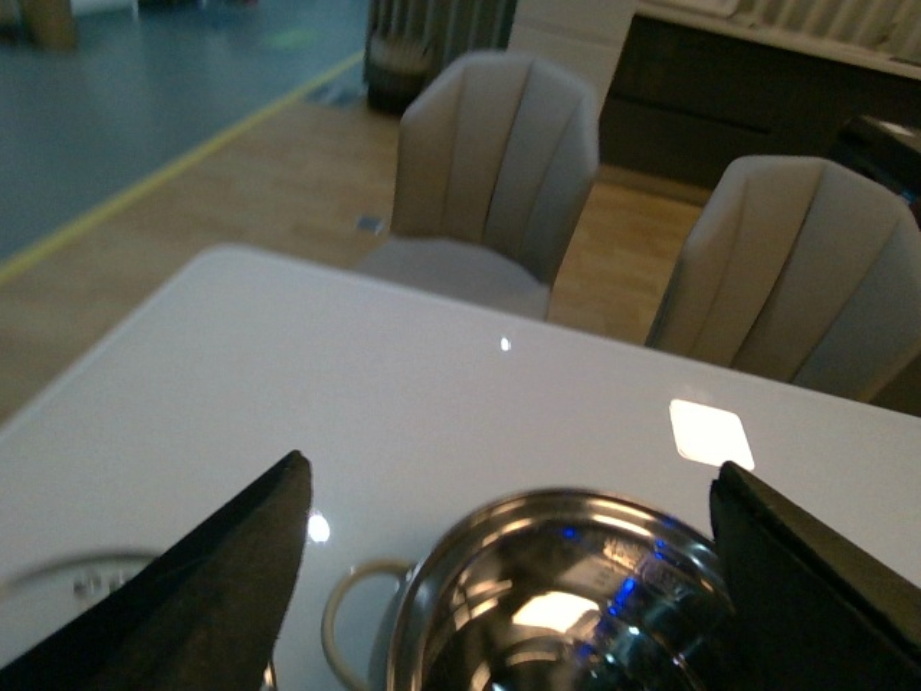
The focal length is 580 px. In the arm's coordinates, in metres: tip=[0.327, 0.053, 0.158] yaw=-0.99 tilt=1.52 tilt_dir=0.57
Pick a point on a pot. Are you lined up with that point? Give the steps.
Pot: pixel (475, 534)
Spot straight below the gripper: below the picture
Offset right in the picture ≈ 0.036 m
Offset up in the picture ≈ 0.148 m
Picture right, in the arm's axes = (cos(yaw), sin(yaw)) = (cos(-0.99), sin(-0.99)) = (0.549, -0.836)
Picture up, in the arm's axes = (-sin(yaw), cos(yaw)) = (0.836, 0.549)
Move = offset right × picture right + offset up × picture up = 0.036 × (0.549, -0.836) + 0.148 × (0.836, 0.549) = (0.143, 0.051) m
Target = tip + move = (0.327, 0.053) + (0.143, 0.051) = (0.470, 0.104) m
Length of the move = √(0.143² + 0.051²) = 0.152 m
Lined up (within 0.02 m)? 0.152 ≥ 0.02, so no
